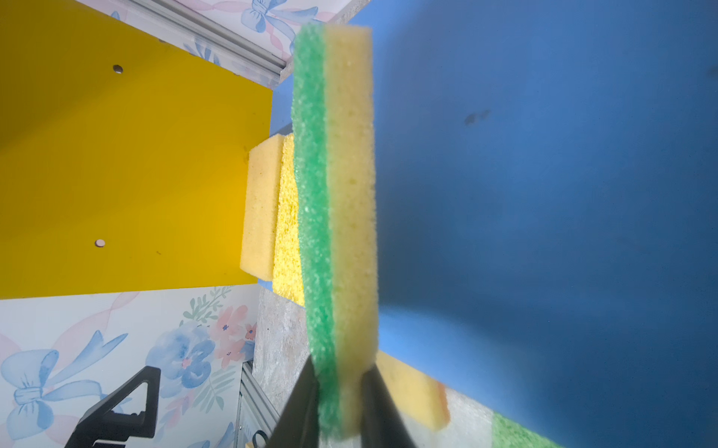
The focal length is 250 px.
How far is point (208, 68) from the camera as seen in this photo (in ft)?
0.774

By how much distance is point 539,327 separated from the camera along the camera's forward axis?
84mm

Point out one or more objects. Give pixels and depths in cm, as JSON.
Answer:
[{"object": "green sponge", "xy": [334, 174], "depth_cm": 6.6}]

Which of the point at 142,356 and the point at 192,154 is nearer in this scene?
the point at 192,154

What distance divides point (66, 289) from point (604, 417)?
0.295 m

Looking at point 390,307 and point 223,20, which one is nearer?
point 390,307

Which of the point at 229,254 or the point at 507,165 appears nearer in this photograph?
the point at 507,165

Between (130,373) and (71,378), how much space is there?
0.282ft

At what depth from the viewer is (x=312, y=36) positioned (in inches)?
2.53

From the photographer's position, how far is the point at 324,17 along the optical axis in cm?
48.8

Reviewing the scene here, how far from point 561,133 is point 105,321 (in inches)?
26.74

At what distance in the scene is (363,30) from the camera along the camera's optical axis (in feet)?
0.217

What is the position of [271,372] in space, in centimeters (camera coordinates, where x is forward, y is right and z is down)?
(53.2, -14.4, 29.4)

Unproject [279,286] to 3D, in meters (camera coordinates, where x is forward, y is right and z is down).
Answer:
(0.196, -0.047, 0.046)

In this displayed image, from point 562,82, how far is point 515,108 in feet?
0.045

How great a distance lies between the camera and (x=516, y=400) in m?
0.087

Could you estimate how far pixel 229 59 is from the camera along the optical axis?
0.592m

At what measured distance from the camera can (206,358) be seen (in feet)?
1.971
